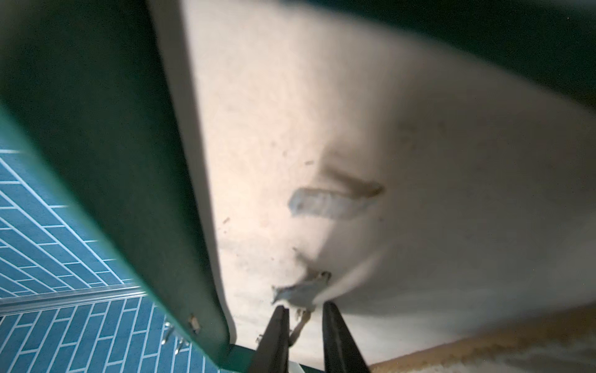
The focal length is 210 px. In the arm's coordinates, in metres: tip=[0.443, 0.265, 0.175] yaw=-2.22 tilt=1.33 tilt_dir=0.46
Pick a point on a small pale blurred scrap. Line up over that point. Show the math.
Small pale blurred scrap: pixel (303, 292)
Spot straight below the gripper: (302, 312)
Offset right in the image ≈ 0.009 m
Offset up in the image ≈ 0.013 m
Image right, in the arm's axes = (cos(yaw), sin(yaw)) = (cos(-2.22), sin(-2.22)) = (-0.605, -0.797)
Image up, in the arm's axes = (-sin(yaw), cos(yaw)) = (0.797, -0.605)
Move = offset right · image right + offset up · image up = 0.009 · (-0.605, -0.797) + 0.013 · (0.797, -0.605) = (0.005, -0.015) m
Target = tip + move = (0.443, 0.265) + (0.005, -0.015) = (0.448, 0.250) m
Distance to move = √(0.005² + (-0.015)²) = 0.016 m
Lined up before moving (within 0.02 m)? 0.016 < 0.02, so yes
